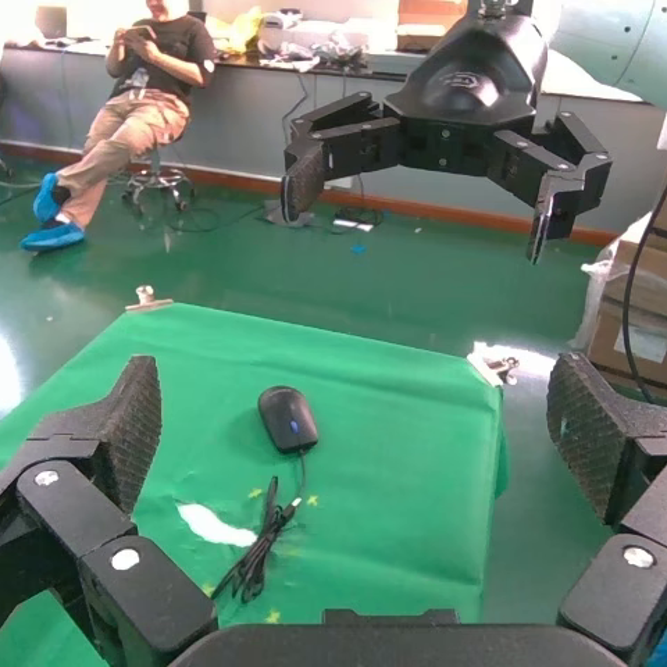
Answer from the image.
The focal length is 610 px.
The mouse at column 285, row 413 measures 6 centimeters across.
